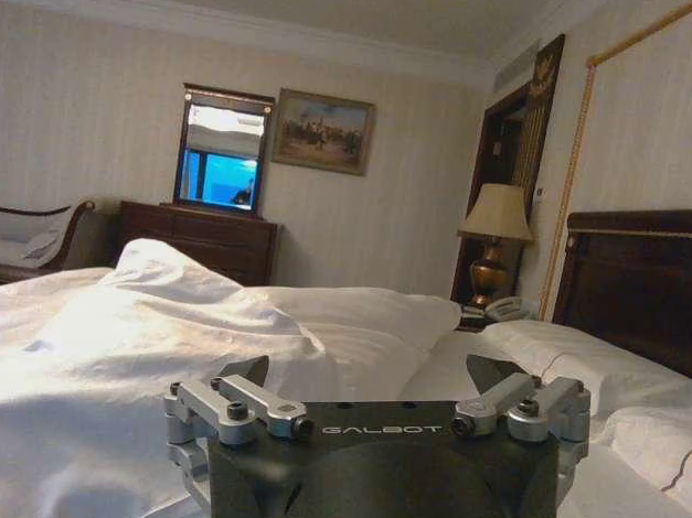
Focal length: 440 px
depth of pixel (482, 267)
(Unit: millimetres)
2519
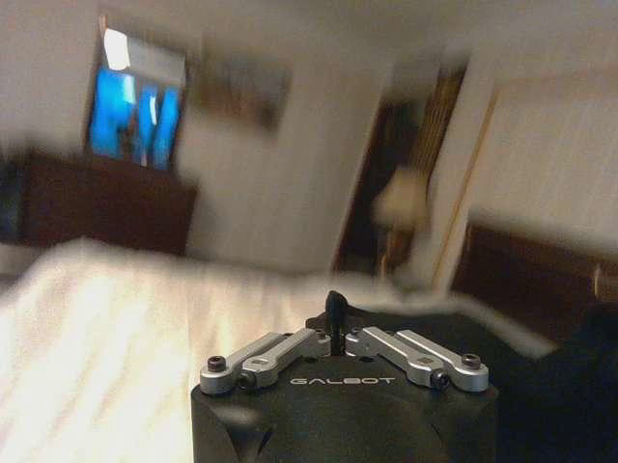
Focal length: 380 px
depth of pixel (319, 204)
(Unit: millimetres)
3980
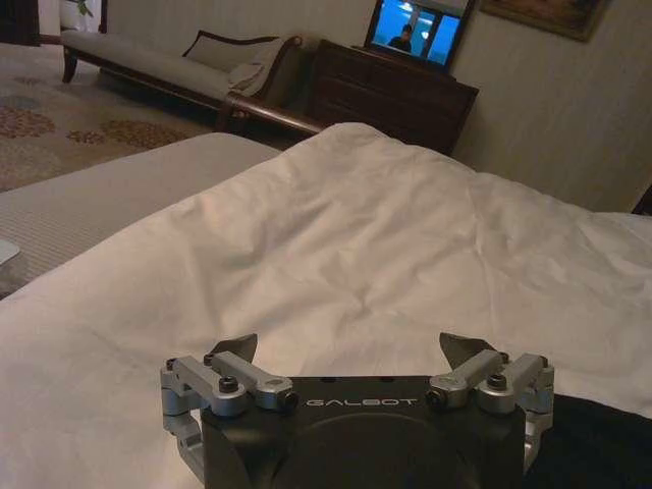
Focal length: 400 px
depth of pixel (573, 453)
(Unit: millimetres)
373
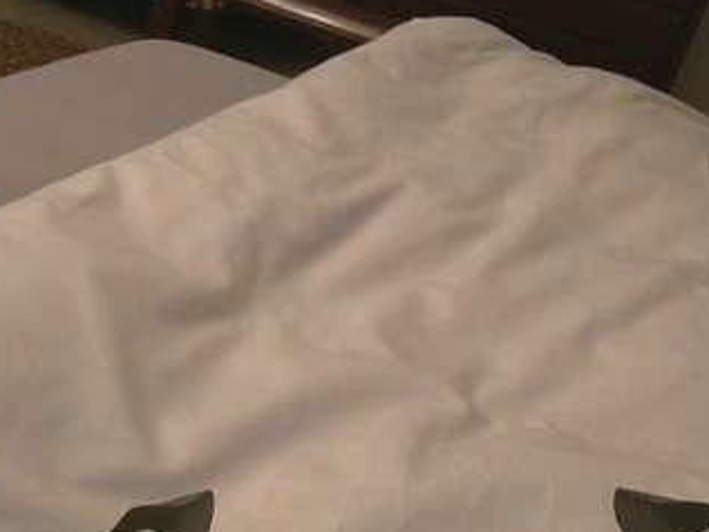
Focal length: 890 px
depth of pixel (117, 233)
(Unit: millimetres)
508
